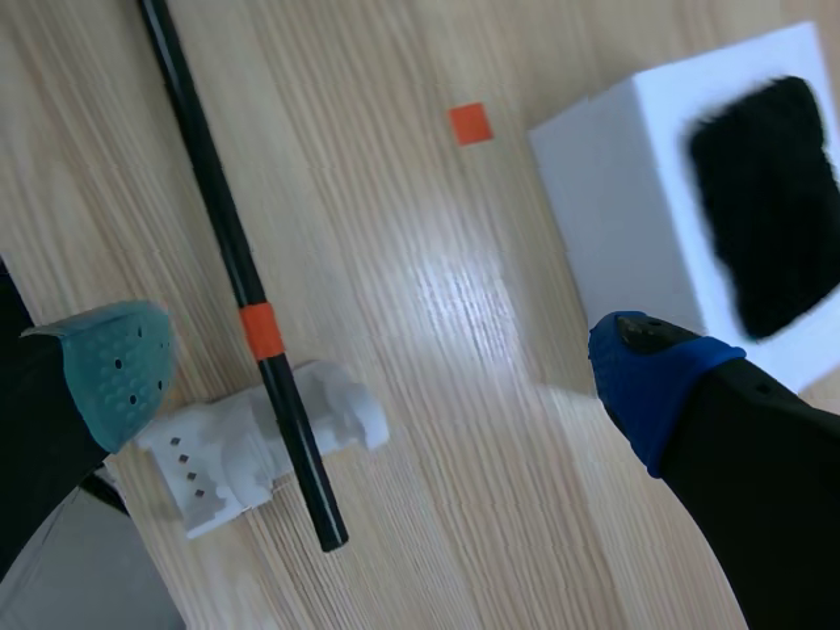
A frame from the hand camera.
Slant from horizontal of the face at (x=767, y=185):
7 degrees
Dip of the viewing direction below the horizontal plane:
71 degrees
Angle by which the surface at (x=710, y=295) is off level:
4 degrees
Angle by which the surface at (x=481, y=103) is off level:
0 degrees
